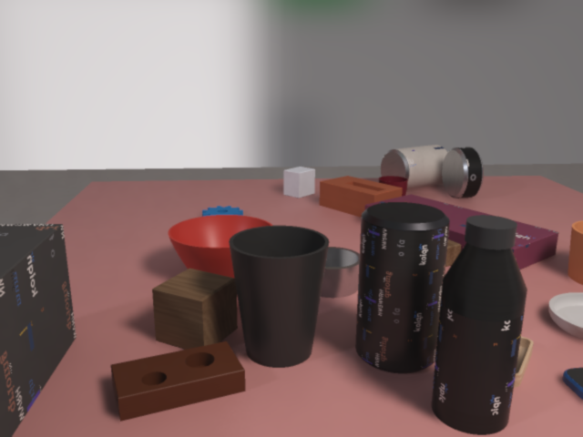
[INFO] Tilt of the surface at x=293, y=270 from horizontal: 83 deg
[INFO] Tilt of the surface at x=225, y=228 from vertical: 24 deg
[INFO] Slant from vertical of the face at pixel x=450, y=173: 0 deg
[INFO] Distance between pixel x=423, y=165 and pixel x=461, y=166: 3 inches
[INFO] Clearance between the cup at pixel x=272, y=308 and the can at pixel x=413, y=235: 1 inch
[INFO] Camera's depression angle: 17 deg
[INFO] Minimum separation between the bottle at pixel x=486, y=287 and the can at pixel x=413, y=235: 1 inch
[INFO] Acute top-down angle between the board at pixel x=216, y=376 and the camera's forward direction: 66 deg
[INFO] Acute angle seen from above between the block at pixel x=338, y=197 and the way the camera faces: 42 deg
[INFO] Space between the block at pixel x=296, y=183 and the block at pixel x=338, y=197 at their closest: 2 inches
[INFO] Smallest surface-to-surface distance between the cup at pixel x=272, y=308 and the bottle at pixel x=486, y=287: 4 inches
